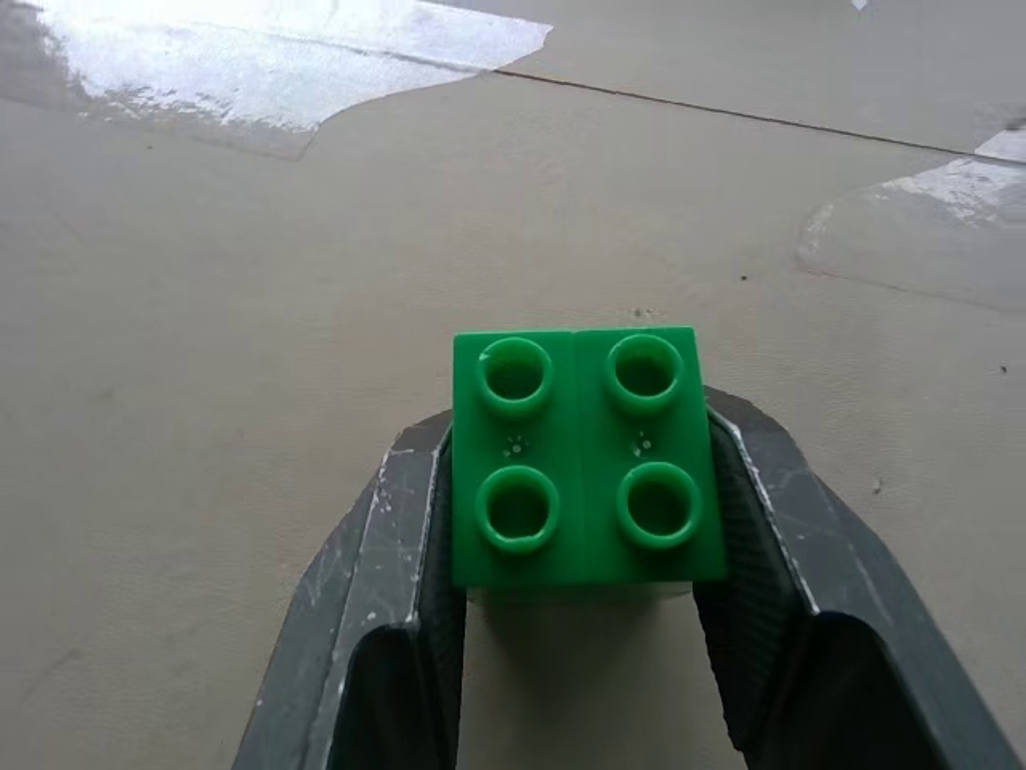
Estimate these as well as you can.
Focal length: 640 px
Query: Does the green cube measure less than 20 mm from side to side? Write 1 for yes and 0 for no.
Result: 0
